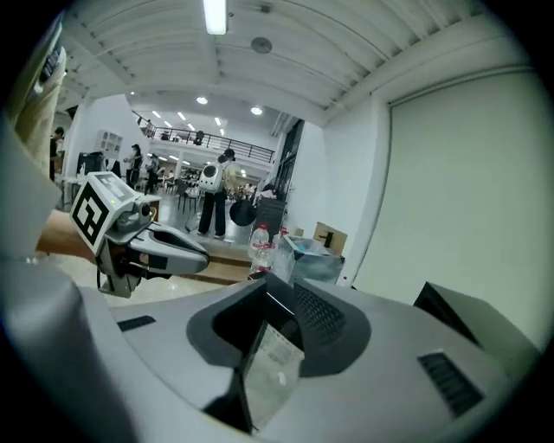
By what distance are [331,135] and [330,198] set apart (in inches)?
41.95

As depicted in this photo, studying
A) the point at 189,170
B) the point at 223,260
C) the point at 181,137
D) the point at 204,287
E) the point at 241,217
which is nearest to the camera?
the point at 204,287

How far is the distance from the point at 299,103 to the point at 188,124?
5926mm

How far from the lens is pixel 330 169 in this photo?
1.728 metres

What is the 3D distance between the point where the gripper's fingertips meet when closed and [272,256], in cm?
153.0

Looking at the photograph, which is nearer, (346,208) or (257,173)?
(346,208)

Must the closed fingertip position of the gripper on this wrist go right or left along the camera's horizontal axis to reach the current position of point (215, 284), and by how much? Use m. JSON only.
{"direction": "left", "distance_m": 0.766}

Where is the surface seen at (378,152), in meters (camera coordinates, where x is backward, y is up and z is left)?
(-1.022, 0.618, -0.959)

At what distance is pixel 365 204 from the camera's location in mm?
1072

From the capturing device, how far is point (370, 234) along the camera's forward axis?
3.745 ft

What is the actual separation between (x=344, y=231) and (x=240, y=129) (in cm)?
650.2

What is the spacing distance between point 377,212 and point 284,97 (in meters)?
2.226

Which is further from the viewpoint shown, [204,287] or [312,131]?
[312,131]

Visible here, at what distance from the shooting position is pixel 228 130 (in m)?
5.323

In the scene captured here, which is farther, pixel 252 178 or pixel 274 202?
pixel 252 178

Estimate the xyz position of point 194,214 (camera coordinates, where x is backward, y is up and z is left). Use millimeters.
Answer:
(-3050, 54, 2222)

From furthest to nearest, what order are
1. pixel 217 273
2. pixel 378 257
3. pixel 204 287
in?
pixel 217 273
pixel 204 287
pixel 378 257

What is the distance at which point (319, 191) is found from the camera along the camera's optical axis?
6.256 ft

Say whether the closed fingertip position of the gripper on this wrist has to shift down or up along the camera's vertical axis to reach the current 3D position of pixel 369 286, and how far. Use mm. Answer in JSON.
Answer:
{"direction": "down", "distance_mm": 619}

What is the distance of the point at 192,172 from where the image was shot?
228.48 inches

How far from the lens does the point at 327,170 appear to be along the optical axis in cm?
178.5

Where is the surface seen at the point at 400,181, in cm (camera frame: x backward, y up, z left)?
(-92.0, 31.8, -109.3)

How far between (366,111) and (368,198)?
1.068 m

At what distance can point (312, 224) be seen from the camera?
1.933 meters

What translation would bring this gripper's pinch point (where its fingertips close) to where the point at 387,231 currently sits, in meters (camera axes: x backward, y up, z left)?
(-0.882, -0.085, -0.979)

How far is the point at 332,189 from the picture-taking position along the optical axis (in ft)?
5.259

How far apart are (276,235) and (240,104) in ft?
17.559
